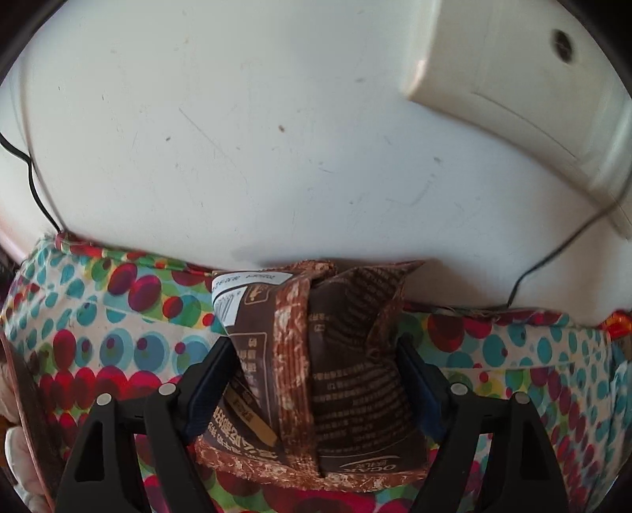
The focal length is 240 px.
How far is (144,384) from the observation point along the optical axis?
110mm

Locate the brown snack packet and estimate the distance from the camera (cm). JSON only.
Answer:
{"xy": [316, 375], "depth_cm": 6.4}

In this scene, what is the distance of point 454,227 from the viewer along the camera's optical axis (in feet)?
0.295

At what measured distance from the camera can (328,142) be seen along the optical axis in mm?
71

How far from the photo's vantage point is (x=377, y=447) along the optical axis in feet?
0.212

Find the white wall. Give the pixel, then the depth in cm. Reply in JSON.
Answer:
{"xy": [237, 158], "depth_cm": 8.1}

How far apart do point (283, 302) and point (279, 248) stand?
0.053 meters

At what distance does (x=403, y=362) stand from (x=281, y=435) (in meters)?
0.058

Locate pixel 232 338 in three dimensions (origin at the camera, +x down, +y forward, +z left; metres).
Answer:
(0.022, 0.077, 0.027)

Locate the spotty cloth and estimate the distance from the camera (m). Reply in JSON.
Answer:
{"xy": [119, 347], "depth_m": 0.119}

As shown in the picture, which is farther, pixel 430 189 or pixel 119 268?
pixel 119 268

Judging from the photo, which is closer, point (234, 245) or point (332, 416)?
point (332, 416)

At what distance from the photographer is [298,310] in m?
0.072

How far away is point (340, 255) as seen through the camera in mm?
119

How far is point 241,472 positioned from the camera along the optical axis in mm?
87

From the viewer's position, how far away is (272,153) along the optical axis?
7.8 centimetres

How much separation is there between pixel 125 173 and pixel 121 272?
92mm

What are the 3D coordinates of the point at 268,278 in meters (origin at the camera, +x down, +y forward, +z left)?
(0.002, 0.094, 0.017)

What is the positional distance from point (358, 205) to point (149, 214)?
0.380ft
